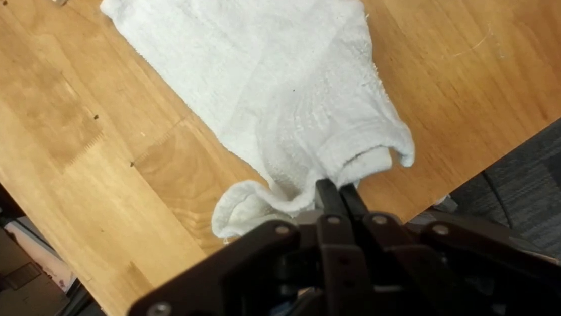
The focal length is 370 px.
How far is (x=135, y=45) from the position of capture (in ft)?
1.25

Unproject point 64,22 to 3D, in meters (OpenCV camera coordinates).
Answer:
(-0.234, -0.147, 0.392)

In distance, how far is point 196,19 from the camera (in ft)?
1.20

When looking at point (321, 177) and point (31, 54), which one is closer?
point (321, 177)

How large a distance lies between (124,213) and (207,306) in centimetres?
37.0

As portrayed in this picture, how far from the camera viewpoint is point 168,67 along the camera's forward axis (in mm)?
381

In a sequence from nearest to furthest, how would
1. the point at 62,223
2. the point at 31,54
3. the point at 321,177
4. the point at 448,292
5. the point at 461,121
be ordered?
1. the point at 448,292
2. the point at 321,177
3. the point at 461,121
4. the point at 31,54
5. the point at 62,223

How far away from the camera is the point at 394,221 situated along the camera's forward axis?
13.0 cm

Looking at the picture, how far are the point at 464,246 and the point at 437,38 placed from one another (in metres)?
0.30

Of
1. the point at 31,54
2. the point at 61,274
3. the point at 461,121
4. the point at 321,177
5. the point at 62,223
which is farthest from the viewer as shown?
the point at 61,274

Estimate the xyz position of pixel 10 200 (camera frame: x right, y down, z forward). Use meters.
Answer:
(-0.668, 0.104, 0.892)

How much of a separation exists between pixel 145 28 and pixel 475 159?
0.36m

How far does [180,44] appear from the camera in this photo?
372 mm

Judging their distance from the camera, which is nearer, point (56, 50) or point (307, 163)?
point (307, 163)

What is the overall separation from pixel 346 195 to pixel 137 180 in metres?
0.32

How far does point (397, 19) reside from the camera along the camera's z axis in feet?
1.19

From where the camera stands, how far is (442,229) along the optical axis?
121mm

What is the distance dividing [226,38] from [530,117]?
30.7 cm

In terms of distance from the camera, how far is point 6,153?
423mm

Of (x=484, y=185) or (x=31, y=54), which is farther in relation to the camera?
(x=484, y=185)

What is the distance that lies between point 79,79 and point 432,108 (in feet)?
1.24

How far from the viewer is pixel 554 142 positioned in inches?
49.17

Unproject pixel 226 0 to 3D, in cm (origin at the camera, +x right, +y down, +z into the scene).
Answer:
(-5.2, -15.2, 35.4)
